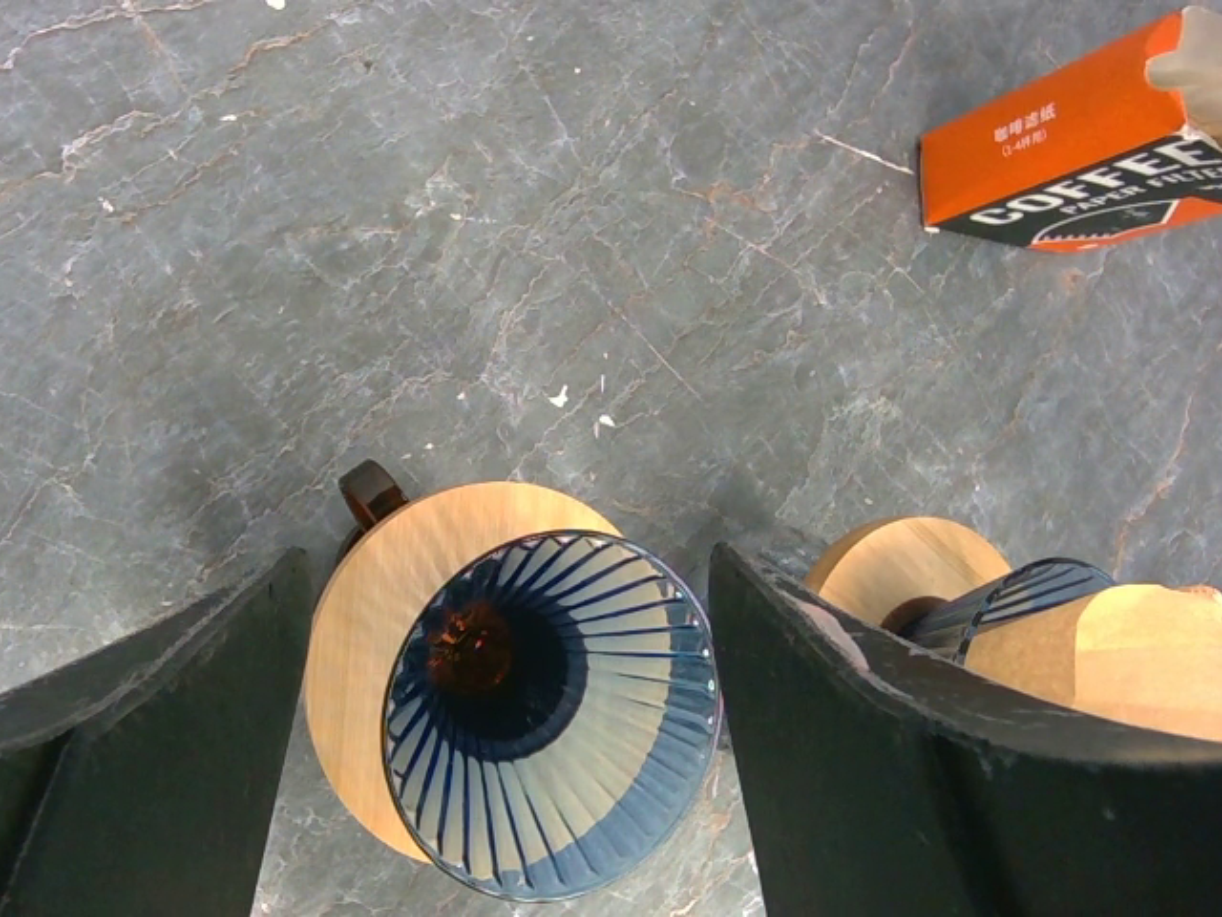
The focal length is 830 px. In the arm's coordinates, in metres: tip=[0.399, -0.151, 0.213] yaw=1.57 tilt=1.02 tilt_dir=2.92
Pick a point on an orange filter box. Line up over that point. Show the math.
Orange filter box: at (1119, 151)
Spot straight below the gripper: (393, 556)
Error right in the image ≈ 0.317 m
Error up in the image ≈ 0.173 m
Image right, in the arm's axes = (cos(yaw), sin(yaw)) = (cos(1.57), sin(1.57)) = (0.001, 1.000)
Image up, in the arm's axes = (-sin(yaw), cos(yaw)) = (-1.000, 0.001)
Move = error right × image right + error up × image up = 0.317 × (0.001, 1.000) + 0.173 × (-1.000, 0.001) = (-0.173, 0.317) m
New position = tip + move = (0.399, -0.151) + (-0.173, 0.317) = (0.226, 0.166) m
Distance to move = √((-0.173)² + 0.317²) = 0.361 m
Already lined up (within 0.02 m)? 0.361 ≥ 0.02, so no
